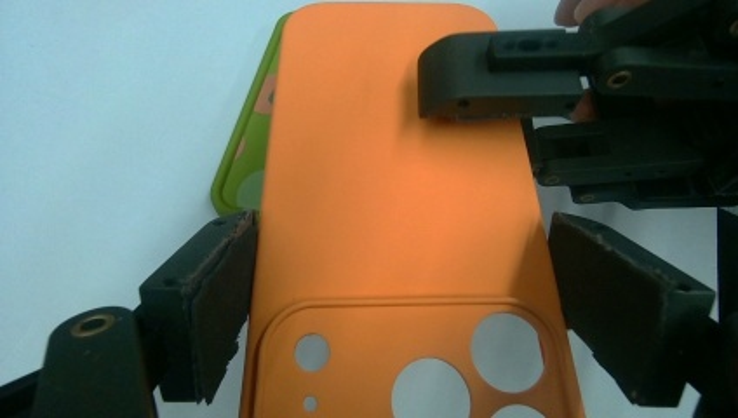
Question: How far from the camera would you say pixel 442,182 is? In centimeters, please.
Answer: 9.2 cm

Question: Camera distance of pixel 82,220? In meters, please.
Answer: 0.198 m

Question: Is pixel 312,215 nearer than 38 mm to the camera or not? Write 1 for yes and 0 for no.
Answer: 0

